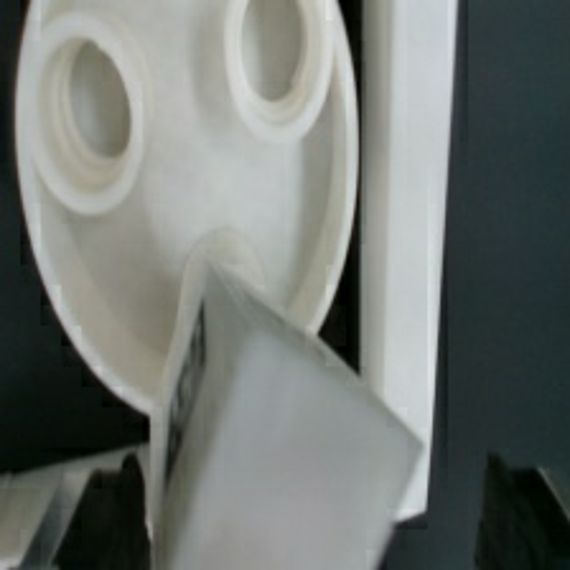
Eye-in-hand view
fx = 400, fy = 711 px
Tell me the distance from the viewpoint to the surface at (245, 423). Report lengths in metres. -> about 0.072 metres
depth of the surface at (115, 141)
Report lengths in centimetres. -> about 13.7 centimetres
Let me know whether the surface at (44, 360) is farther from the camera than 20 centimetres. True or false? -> false
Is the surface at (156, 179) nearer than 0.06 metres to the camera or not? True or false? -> false
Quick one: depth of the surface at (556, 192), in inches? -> about 7.0 inches
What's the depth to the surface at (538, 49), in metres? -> about 0.162 metres
